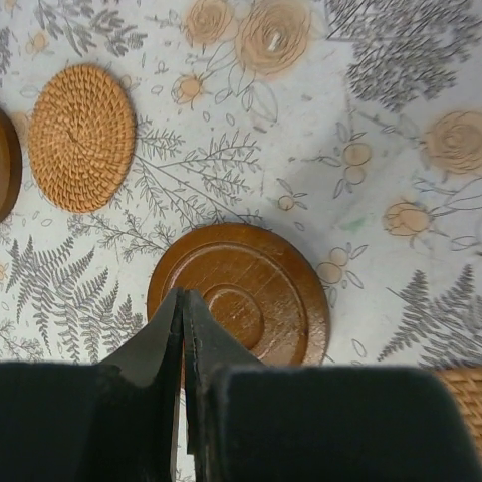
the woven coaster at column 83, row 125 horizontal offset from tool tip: Left 7 cm.
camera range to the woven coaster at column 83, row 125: 27 cm.
